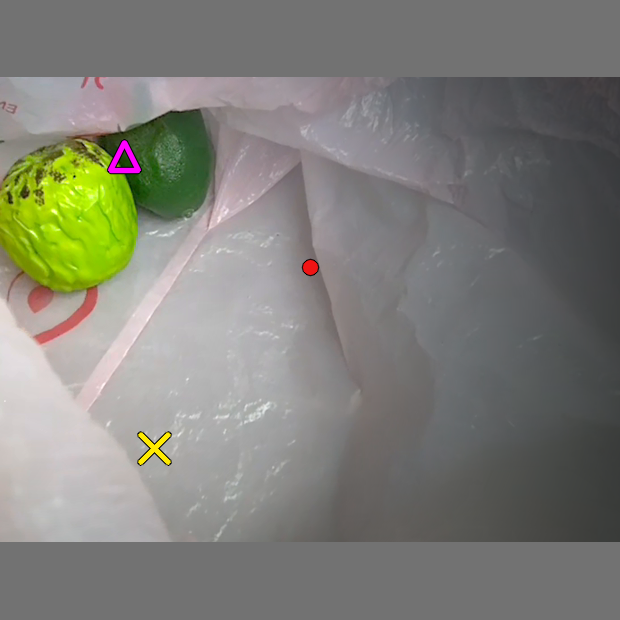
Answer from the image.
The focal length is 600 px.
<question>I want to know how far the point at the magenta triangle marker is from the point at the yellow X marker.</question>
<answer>5.7 in</answer>
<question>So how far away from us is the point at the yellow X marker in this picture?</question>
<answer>11.7 in</answer>
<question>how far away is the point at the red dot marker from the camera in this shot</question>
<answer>14.0 in</answer>
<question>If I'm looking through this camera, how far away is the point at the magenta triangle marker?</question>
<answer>12.3 in</answer>
